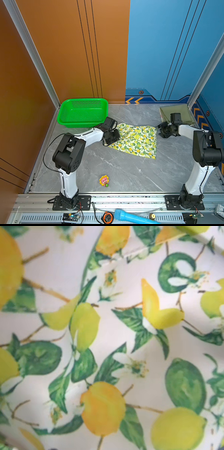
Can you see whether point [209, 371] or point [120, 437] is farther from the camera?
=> Point [209, 371] is further.
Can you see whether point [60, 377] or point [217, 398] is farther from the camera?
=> Point [217, 398] is further.
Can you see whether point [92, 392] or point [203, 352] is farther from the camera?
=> Point [203, 352] is further.
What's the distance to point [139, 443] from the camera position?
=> I'd estimate 5.3in.
